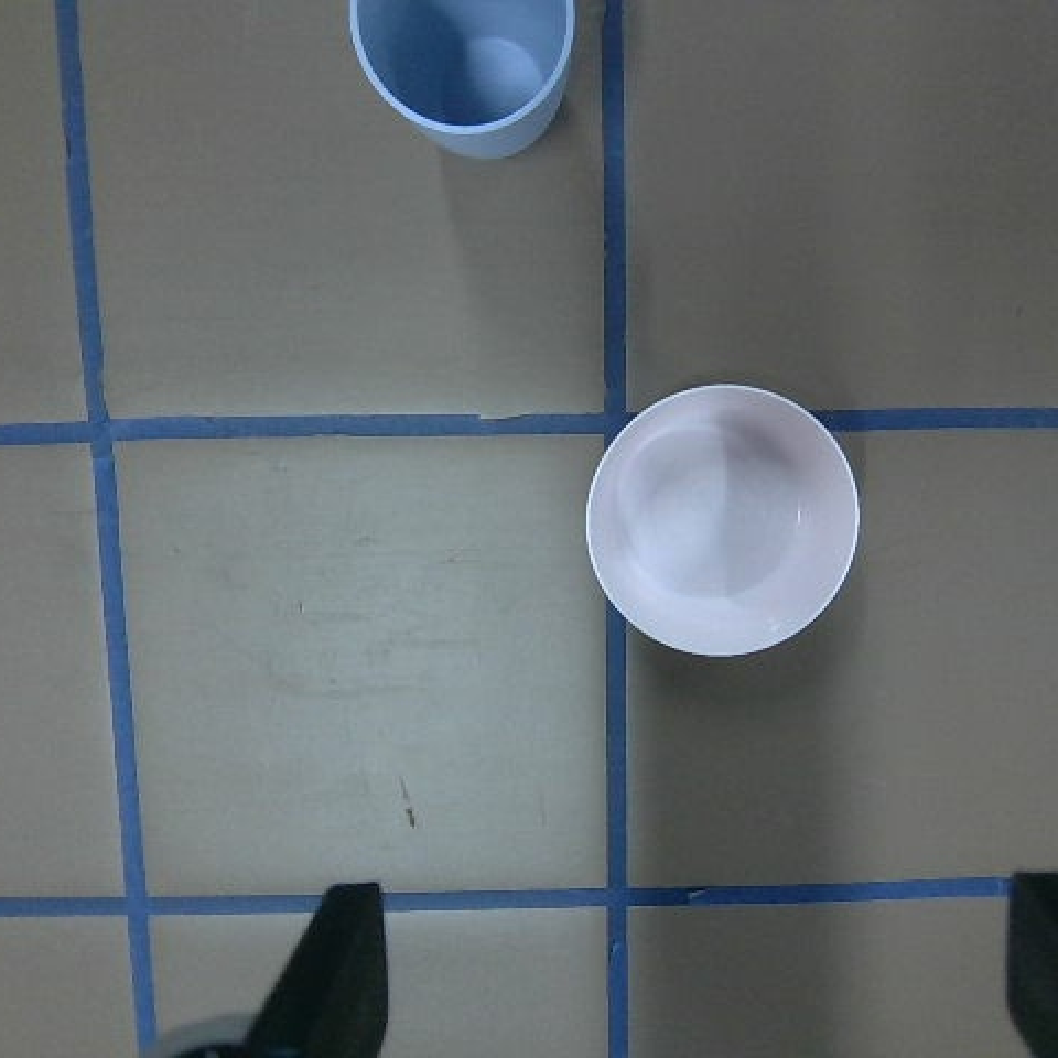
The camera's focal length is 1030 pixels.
**How wide should I open the fingers to get around the pale pink bowl? In m, please.**
I'd say 0.118 m.

